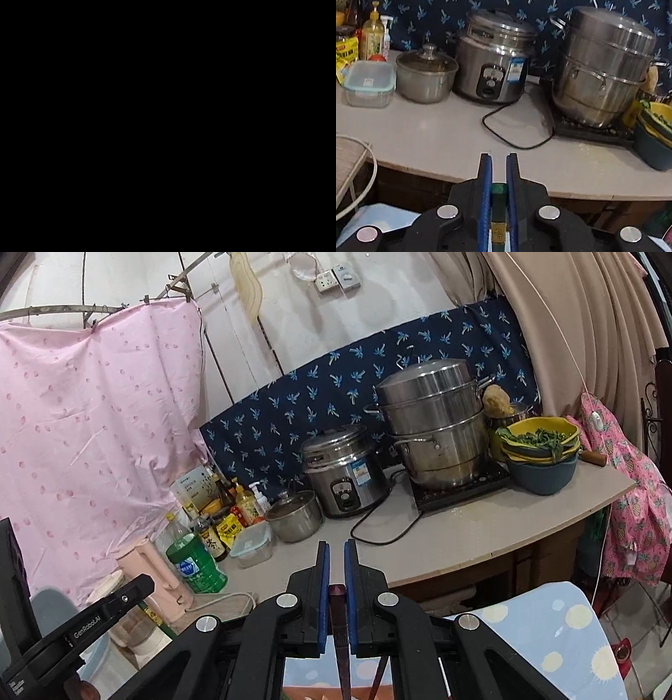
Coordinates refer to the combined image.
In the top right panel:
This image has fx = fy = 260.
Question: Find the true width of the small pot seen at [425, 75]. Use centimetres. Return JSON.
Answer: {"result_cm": 17.2}

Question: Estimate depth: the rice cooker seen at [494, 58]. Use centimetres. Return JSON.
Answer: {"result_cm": 73.8}

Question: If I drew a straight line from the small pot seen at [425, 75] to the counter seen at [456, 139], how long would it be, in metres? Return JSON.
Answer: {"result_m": 0.199}

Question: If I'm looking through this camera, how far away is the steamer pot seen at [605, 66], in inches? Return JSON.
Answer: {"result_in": 25.8}

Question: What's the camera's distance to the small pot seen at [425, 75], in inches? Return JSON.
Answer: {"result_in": 27.4}

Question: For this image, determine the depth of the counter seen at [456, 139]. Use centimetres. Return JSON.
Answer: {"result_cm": 62.8}

